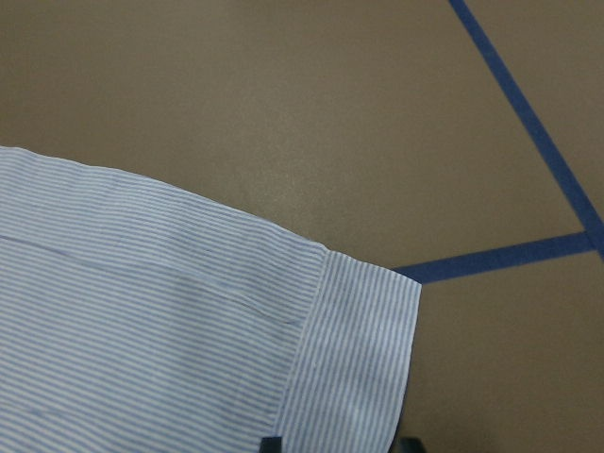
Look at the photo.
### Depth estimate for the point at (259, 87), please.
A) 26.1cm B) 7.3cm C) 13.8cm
A) 26.1cm

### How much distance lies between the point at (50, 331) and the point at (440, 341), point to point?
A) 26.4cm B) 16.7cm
B) 16.7cm

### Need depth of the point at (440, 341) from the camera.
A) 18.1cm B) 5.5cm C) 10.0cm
A) 18.1cm

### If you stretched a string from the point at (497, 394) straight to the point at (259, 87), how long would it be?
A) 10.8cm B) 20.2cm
B) 20.2cm

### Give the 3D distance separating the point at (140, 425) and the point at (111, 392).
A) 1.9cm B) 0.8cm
A) 1.9cm

